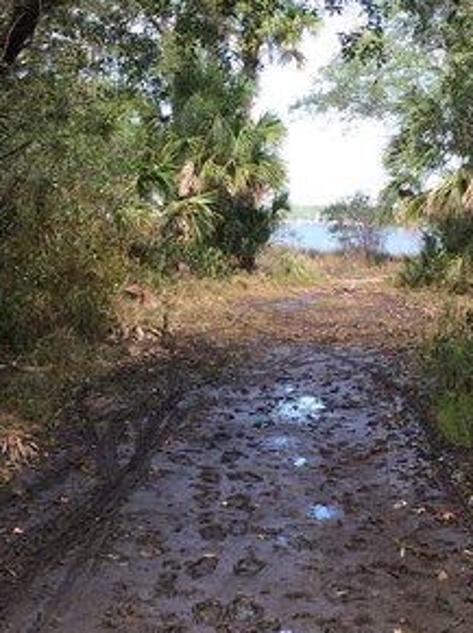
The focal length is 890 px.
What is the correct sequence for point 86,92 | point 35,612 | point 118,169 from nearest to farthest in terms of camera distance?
1. point 35,612
2. point 86,92
3. point 118,169

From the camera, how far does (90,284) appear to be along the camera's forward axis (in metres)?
9.99

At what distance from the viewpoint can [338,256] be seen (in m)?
26.6

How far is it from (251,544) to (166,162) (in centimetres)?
1143

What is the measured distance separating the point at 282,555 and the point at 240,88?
14.1 m

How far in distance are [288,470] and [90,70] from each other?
16.1 ft

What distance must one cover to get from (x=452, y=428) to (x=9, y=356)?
4143 millimetres

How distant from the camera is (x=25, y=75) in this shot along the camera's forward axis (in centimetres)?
826

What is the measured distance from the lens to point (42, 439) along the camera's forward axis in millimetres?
6717

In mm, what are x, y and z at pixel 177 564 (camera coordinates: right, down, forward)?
(-316, 1339, 4777)

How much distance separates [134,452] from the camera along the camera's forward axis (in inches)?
259

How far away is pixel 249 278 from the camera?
17674mm

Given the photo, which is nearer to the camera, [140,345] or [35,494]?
[35,494]

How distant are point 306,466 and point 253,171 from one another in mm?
11743

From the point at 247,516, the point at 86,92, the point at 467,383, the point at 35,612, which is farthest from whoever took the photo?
the point at 86,92

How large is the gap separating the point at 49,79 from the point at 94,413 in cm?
322

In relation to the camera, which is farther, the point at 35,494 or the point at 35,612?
the point at 35,494

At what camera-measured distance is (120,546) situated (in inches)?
196

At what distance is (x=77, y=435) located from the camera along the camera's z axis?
6.95m

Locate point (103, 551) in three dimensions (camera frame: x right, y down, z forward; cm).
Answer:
(-73, 130, 493)

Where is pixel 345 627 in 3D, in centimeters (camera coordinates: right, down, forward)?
(51, 145, 407)

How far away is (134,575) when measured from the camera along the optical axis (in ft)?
15.2
